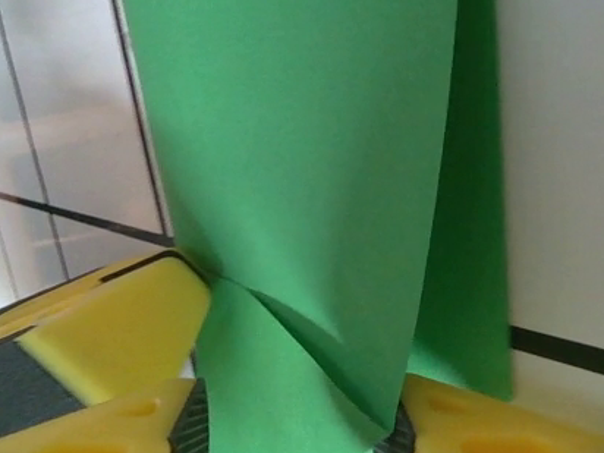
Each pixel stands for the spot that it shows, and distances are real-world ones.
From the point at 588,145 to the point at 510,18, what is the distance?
1.9 centimetres

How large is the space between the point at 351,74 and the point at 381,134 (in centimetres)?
1.1

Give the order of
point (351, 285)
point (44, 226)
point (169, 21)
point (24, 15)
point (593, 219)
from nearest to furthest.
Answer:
point (593, 219) → point (351, 285) → point (169, 21) → point (24, 15) → point (44, 226)

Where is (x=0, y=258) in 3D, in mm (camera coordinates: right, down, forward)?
(-178, 19, 334)

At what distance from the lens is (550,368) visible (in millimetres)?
87

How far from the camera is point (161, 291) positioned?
0.132m

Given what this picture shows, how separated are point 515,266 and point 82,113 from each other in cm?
14.7

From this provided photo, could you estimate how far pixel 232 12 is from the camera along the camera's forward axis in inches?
4.31

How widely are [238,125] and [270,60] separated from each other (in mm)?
18

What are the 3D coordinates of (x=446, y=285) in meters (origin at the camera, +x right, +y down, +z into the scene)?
(0.023, 0.009, 0.096)

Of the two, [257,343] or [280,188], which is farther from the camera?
[257,343]

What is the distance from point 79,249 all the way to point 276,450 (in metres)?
0.125

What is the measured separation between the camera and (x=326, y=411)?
117mm

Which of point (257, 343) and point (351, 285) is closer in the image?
point (351, 285)

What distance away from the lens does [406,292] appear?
0.092 meters

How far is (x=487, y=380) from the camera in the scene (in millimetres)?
96

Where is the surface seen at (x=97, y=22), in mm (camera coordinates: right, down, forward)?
(-58, -57, 157)

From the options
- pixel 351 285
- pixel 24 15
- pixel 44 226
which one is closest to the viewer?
pixel 351 285

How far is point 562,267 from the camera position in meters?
0.080

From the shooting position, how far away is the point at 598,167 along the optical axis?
0.238 ft

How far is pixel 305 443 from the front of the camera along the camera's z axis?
128 mm

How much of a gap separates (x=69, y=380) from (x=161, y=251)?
0.166ft

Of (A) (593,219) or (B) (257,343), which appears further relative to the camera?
(B) (257,343)
